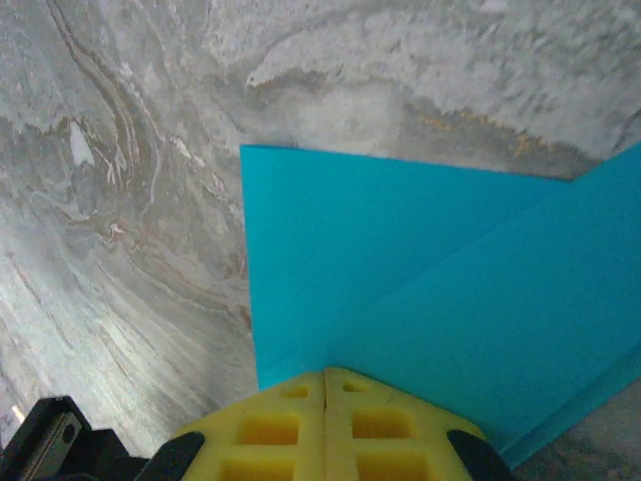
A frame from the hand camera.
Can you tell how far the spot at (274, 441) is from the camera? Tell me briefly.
Depth: 7.3 cm.
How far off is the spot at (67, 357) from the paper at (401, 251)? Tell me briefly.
Straight line: 29.6 cm.
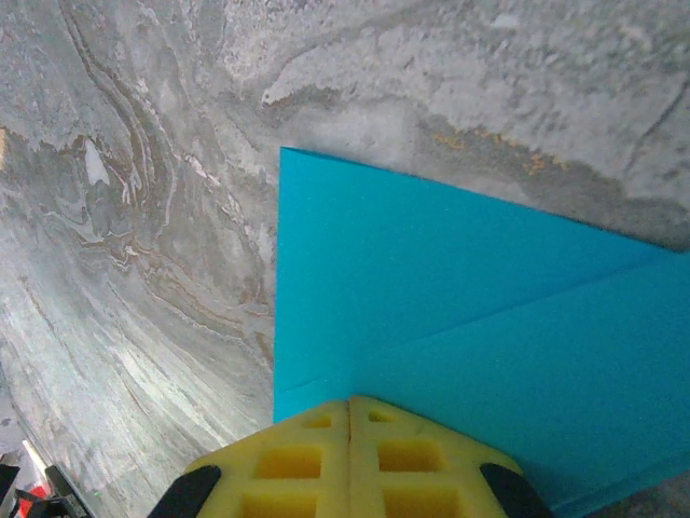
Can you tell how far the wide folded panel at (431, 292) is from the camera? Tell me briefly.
Depth: 7.1 cm.
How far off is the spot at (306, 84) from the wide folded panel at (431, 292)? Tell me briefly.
Straight line: 4.6 cm.
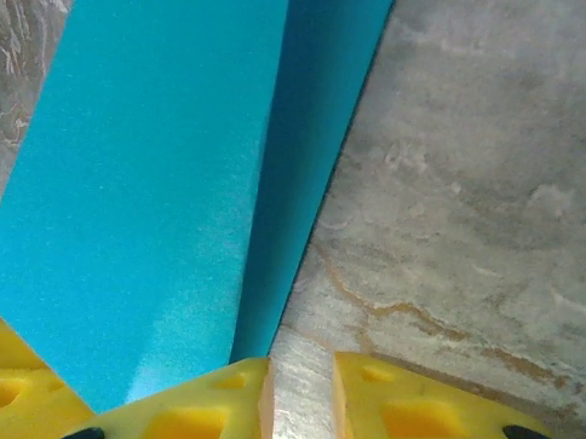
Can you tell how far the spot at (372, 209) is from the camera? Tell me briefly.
Depth: 8.5 cm.
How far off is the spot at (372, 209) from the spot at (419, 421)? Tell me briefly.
Straight line: 3.5 cm.
